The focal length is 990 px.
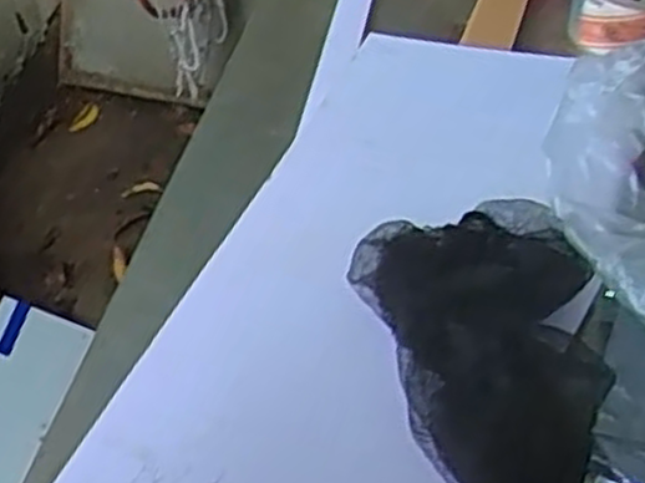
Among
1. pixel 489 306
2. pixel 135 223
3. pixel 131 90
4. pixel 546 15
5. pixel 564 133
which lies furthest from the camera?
pixel 131 90

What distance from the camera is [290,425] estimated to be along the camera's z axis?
502 millimetres

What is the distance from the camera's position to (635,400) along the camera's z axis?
50.6 centimetres

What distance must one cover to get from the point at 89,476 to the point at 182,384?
0.070 m

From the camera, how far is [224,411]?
0.514 metres

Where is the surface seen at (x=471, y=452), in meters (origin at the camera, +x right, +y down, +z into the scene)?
(0.071, 0.101, 0.473)

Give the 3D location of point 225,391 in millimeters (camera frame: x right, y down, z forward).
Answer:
(-51, 79, 523)

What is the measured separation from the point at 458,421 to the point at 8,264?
4.515ft

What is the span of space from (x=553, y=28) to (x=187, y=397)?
1.860ft

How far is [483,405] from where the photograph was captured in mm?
479

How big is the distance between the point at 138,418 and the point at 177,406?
0.067 ft

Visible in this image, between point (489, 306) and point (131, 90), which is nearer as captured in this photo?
point (489, 306)

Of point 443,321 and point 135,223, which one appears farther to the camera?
point 135,223

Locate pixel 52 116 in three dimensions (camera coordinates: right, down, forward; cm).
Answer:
(-55.9, -25.9, 205.2)

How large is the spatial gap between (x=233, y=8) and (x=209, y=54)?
187mm

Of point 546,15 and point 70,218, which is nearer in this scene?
point 546,15

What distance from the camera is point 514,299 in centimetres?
50.5

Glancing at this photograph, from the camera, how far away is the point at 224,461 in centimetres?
49.1

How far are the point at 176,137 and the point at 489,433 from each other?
162.5 centimetres

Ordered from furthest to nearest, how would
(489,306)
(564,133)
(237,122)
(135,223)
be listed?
(135,223) > (237,122) > (564,133) > (489,306)

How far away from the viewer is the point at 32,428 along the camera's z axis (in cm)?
141.8

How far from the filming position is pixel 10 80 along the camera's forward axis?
1.879 m

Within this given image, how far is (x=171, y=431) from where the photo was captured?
19.91 inches
